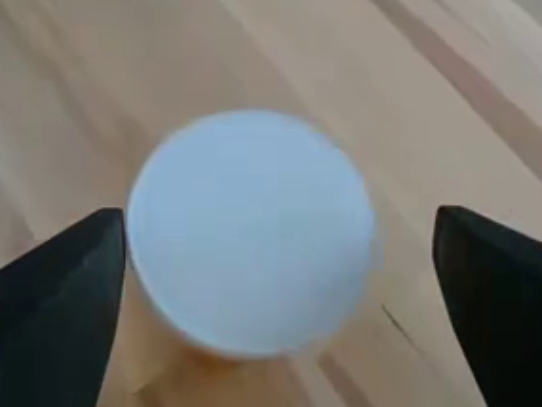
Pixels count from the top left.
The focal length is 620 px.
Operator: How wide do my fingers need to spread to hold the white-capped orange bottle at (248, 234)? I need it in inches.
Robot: about 1.7 inches
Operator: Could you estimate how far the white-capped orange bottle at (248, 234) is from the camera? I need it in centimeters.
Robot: about 10.7 centimeters
